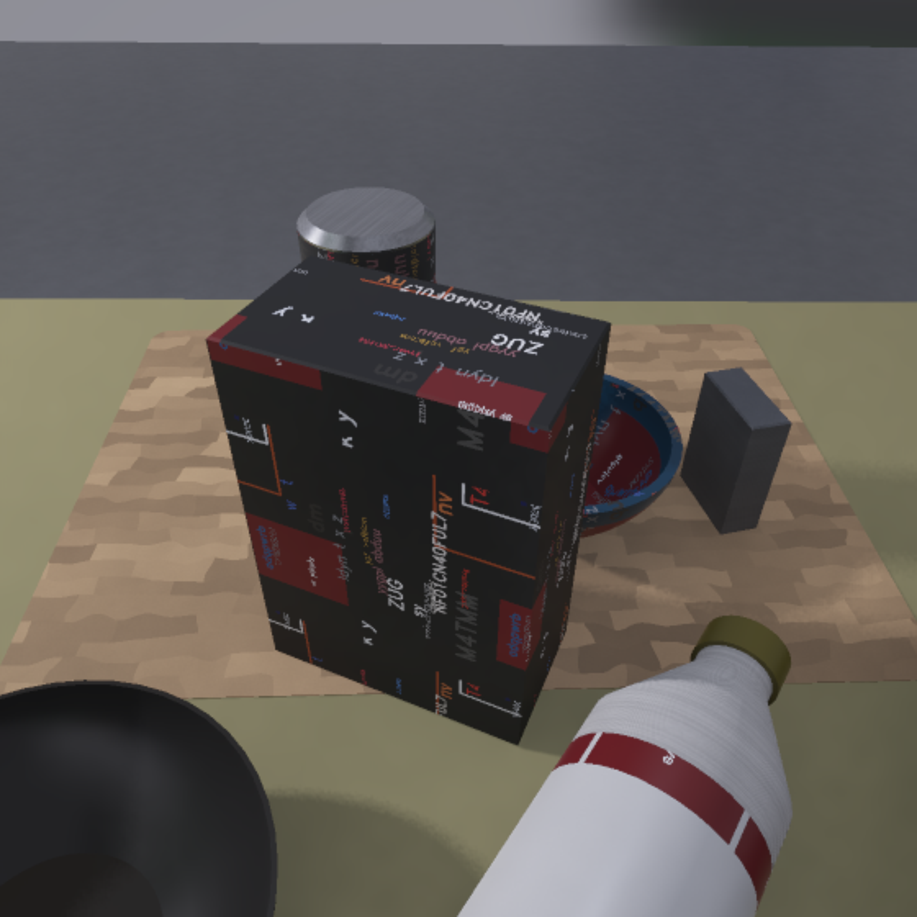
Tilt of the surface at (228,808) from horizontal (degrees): 48 deg
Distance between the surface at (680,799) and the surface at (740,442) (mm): 171 millimeters
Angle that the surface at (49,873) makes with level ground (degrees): 0 deg
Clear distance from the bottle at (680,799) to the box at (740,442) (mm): 83 millimeters
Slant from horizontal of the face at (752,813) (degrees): 42 deg
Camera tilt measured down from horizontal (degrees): 41 deg
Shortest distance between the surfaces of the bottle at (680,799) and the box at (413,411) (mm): 22 millimeters
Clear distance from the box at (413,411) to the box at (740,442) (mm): 92 millimeters
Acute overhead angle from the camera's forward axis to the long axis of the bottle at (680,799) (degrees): 35 deg
